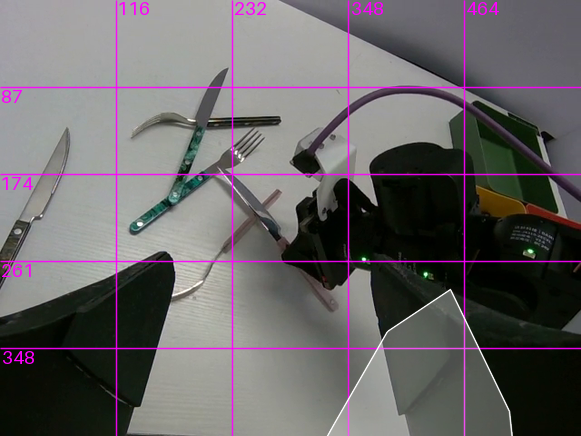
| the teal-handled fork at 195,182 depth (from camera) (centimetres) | 43.9 |
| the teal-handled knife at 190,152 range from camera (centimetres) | 44.5 |
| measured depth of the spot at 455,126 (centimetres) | 70.9 |
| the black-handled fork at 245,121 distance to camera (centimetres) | 50.7 |
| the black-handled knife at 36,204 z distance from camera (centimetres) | 36.7 |
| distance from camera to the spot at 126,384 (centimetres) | 10.7 |
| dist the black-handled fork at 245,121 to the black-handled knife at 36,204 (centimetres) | 27.6 |
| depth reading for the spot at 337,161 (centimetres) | 31.7 |
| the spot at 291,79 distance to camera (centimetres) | 58.9 |
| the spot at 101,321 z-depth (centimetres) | 9.2 |
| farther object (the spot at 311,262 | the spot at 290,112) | spot at 290,112 |
